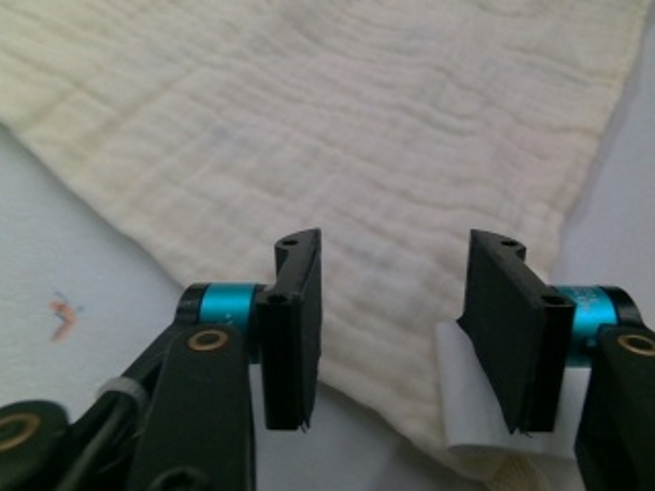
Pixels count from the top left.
viewer distance to the small white tag seen at x=465, y=393: 3.4 inches
the point at x=344, y=453 depth value: 4.0 inches
distance camera to the point at x=461, y=211: 5.2 inches
more distant of the point at x=177, y=250 / the point at x=109, y=115: the point at x=109, y=115
the point at x=463, y=408 depth value: 3.5 inches
depth to the point at x=189, y=211: 5.2 inches
depth at the point at x=113, y=248: 5.0 inches
